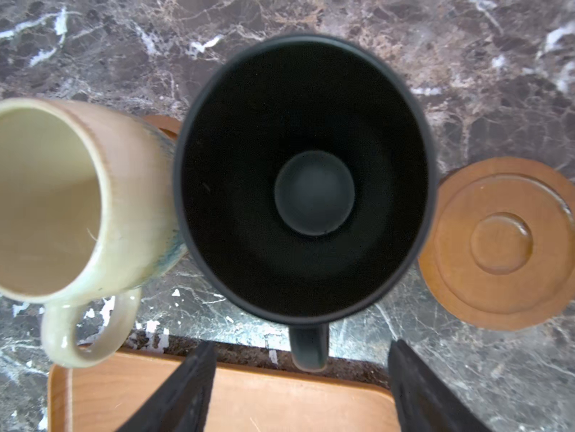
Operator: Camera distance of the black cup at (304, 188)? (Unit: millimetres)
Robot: 177 millimetres
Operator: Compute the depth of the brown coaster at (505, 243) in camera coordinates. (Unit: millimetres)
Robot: 158 millimetres
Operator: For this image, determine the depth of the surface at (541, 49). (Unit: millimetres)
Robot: 155 millimetres
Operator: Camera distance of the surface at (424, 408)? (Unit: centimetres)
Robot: 6 centimetres
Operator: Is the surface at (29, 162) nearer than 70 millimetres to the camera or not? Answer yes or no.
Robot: No
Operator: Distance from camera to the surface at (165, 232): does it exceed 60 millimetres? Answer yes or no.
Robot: Yes
